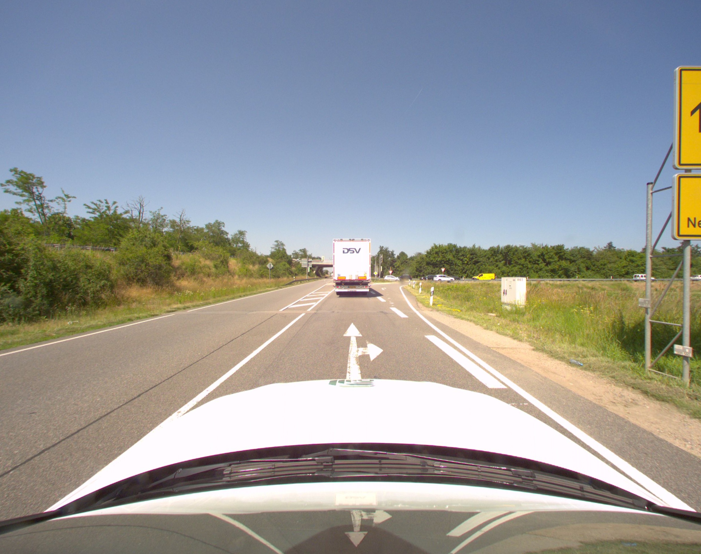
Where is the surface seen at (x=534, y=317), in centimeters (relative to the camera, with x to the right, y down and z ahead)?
(601, 129, 913)

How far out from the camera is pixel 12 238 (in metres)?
11.4

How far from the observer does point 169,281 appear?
21.3 meters

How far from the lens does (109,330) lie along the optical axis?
794cm

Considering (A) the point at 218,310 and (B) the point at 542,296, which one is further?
(A) the point at 218,310

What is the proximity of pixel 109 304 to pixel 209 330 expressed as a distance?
31.1ft

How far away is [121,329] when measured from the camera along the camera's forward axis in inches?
316

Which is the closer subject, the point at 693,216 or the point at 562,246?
the point at 693,216

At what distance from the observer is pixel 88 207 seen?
36154 mm

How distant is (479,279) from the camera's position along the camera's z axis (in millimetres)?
59068

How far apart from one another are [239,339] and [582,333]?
8109 mm

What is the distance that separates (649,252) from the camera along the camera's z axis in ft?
14.6

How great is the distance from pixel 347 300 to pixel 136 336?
35.8ft

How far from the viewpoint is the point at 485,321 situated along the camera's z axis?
8.88 m

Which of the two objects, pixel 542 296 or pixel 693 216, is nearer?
pixel 693 216

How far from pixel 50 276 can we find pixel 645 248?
18703mm

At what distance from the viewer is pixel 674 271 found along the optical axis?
80165mm

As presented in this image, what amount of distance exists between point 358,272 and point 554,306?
11.1 metres

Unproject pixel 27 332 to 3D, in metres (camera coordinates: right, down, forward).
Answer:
(-8.89, 1.50, 7.57)

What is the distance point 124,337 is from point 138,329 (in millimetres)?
1182

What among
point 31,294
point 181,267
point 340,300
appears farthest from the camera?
point 181,267

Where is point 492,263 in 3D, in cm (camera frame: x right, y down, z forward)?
(3949, -360, 7755)

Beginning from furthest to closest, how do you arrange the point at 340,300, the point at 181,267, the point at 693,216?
the point at 181,267 > the point at 340,300 > the point at 693,216
